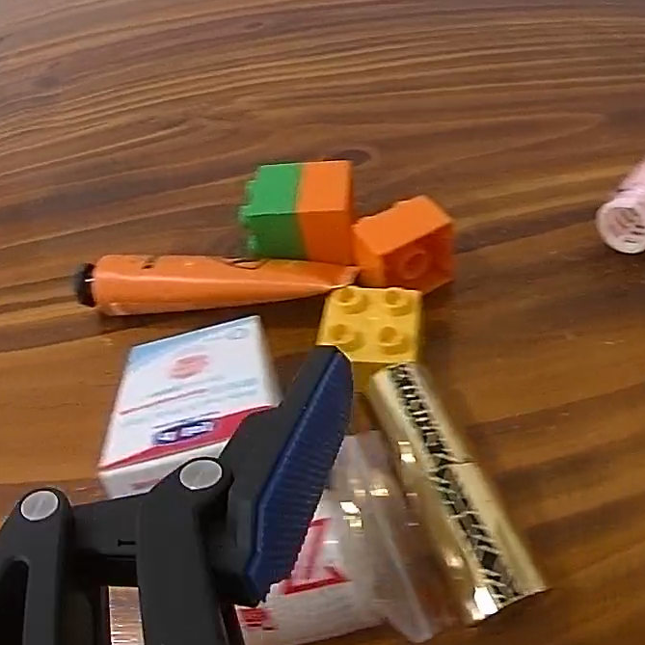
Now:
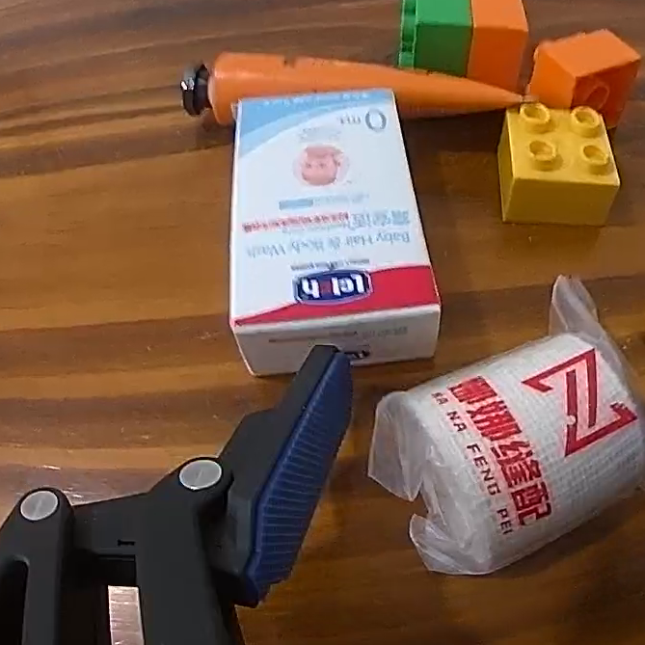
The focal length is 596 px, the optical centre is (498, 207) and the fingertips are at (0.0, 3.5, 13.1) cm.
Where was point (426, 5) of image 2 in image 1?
[261, 195]
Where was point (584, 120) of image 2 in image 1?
[391, 299]
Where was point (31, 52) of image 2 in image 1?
out of view
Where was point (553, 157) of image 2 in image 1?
[353, 339]
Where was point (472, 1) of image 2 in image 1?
[300, 186]
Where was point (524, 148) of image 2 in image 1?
[329, 333]
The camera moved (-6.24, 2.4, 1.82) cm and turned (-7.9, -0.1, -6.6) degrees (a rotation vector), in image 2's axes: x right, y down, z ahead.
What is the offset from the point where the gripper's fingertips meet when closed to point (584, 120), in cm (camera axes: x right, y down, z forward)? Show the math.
Same point in image 1: (391, 299)
Lens distortion: small
With the camera's turn undone = (391, 299) rotated by (7.9, 0.1, 6.6) degrees = (388, 204)
Parallax in x = 388 - 584 = -196 px
Pixels from centre = 388 - 498 = -110 px
Depth = (focal length × move right - pixels from centre × move ahead) / parallax = (596 × (-6.24) - (-110) × 1.82) / (-196) = (-3719.04 - (-200.2)) / (-196) = -3518.84 / (-196) = 18.0 cm
Right of the camera = (x - centre x) × depth / focal length = (584 - 498) × 18.0 / 596 = 2.6 cm
Down from the camera = (y - centre y) × depth / focal length = (120 - 207) × 18.0 / 596 = -2.6 cm
Offset = (right, down, depth) - fingertips = (2.6, -2.6, 18.0) - (0.0, 3.5, 13.1) = (2.6, -6.1, 4.9) cm
Between the fingers? no
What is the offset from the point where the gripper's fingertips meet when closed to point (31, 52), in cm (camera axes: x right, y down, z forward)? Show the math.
Same point in image 1: out of view, so can't triangulate
Depth ≈ 19.7 cm
Right of the camera ≈ -20.7 cm
Down from the camera ≈ -6.9 cm
Offset = (right, down, depth) - fingertips = (-20.7, -6.9, 19.7) - (0.0, 3.5, 13.1) = (-20.7, -10.4, 6.6) cm
Between the fingers? no
